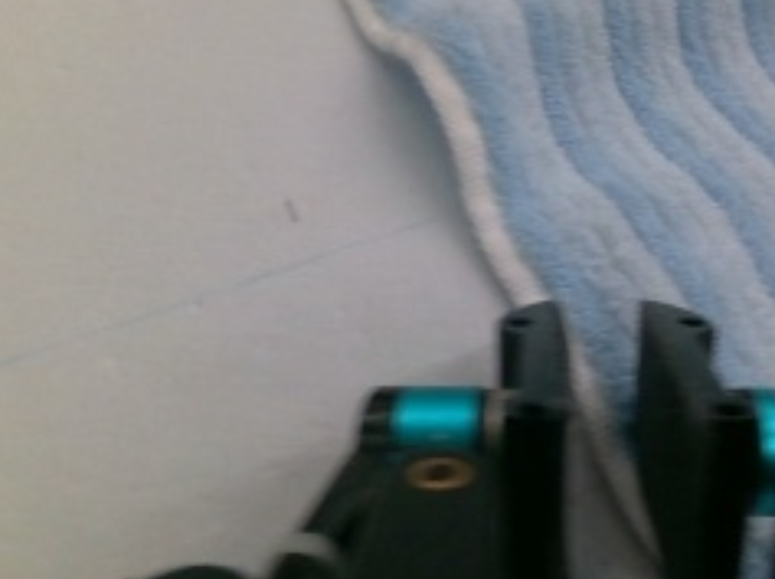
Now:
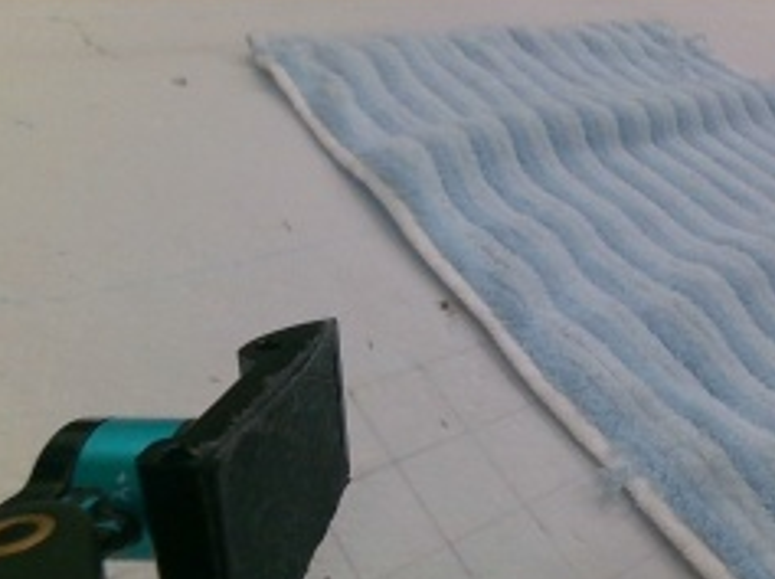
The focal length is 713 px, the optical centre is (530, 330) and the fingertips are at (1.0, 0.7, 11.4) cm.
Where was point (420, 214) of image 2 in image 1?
[500, 165]
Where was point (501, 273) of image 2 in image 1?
[622, 292]
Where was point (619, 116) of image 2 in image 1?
out of view
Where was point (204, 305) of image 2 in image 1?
[136, 398]
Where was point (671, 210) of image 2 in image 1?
out of view
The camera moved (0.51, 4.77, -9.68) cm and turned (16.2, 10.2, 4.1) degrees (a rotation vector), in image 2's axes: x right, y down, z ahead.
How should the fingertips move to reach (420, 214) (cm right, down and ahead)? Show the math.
Same point in image 1: (500, 165)
Lens distortion: small
Without the rotation = (500, 165) rotated by (-16.2, -10.2, -4.1) degrees = (367, 376)
Shift in y = 376 - 214 = 162 px
Pixels from centre = 376 - 330 = 46 px
Depth = (focal length * move down - pixels from centre * move ahead) / shift = (713 * 4.77 - 46 * (-9.68)) / 162 = (3401.01 - (-445.28)) / 162 = 3846.29 / 162 = 23.7 cm
Right of the camera = (x - centre x) * depth / focal length = (420 - 530) * 23.7 / 713 = -3.7 cm
Down from the camera = (y - centre y) * depth / focal length = (214 - 330) * 23.7 / 713 = -3.9 cm
From the fingertips = (right, down, depth) - fingertips = (-3.7, -3.9, 23.7) - (1.0, 0.7, 11.4) = (-4.7, -4.6, 12.3) cm
Is that point where the fingertips would close? no
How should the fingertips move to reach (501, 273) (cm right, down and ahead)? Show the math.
Same point in image 1: (622, 292)
Lens distortion: small
Without the rotation = (622, 292) rotated by (-16.2, -10.2, -4.1) degrees = (499, 494)
Shift in y = 494 - 273 = 221 px
Pixels from centre = 494 - 330 = 164 px
Depth = (focal length * move down - pixels from centre * move ahead) / shift = (713 * 4.77 - 164 * (-9.68)) / 221 = (3401.01 - (-1587.52)) / 221 = 4988.53 / 221 = 22.6 cm
Right of the camera = (x - centre x) * depth / focal length = (501 - 530) * 22.6 / 713 = -0.9 cm
Down from the camera = (y - centre y) * depth / focal length = (273 - 330) * 22.6 / 713 = -1.8 cm
From the fingertips = (right, down, depth) - fingertips = (-0.9, -1.8, 22.6) - (1.0, 0.7, 11.4) = (-1.9, -2.5, 11.2) cm
Is that point where the fingertips would close? no
